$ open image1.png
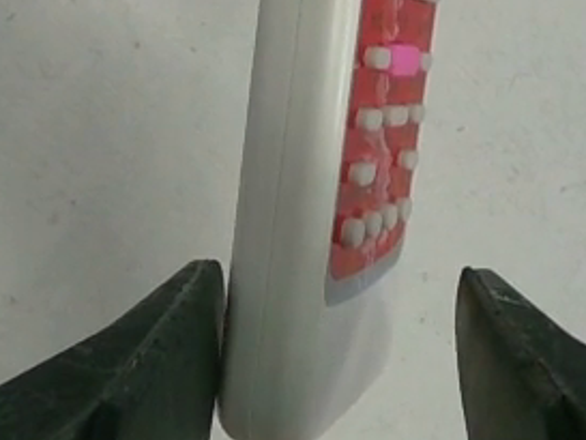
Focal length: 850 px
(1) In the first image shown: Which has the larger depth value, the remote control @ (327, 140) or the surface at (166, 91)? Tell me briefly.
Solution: The surface at (166, 91) lies farther out.
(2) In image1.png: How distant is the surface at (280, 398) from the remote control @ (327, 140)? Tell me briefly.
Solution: Looks like 3.9cm.
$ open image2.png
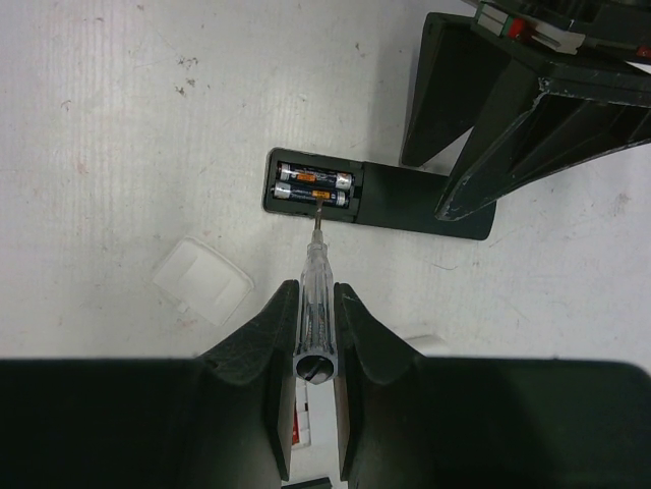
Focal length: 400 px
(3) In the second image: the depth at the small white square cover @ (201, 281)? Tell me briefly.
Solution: The depth is 23.0cm.
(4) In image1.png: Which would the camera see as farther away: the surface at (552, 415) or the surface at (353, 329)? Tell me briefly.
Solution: The surface at (353, 329), by depth.
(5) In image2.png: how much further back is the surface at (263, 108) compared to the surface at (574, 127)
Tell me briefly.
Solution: My estimate is 6.4cm.
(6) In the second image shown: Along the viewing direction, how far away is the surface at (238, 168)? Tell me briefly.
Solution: About 23.1cm.
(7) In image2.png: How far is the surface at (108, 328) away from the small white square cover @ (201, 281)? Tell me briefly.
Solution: My estimate is 5.7cm.
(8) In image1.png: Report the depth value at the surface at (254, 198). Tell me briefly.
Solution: That's 12.6cm.
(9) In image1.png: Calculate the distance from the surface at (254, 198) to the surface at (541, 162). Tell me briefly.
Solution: Estimated: 28.3cm.
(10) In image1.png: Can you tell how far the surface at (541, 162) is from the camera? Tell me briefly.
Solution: Roughly 38.1cm.
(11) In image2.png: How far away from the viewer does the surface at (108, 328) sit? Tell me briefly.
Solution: 22.0cm, roughly.
